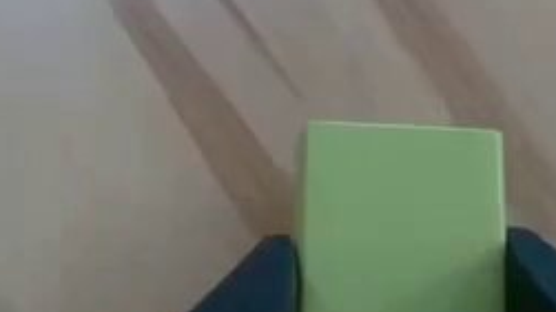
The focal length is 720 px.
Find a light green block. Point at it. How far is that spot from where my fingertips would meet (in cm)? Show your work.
Where the fingertips would meet: pixel (390, 266), depth ≈ 10.9 cm
Light green block: pixel (399, 182), depth ≈ 10.1 cm
Forward = object depth − fingertip depth = 10.1 − 10.9 = -0.8 cm
Right of the fingertips ≈ 0.1 cm
Down from the fingertips ≈ -1.3 cm
Total distance = √(forward² + right² + down²) = √((-0.8)² + 0.1² + (-1.3)²) = 1.5 cm
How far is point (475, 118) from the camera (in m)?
0.137
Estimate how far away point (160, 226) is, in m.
0.132
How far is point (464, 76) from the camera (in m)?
0.138
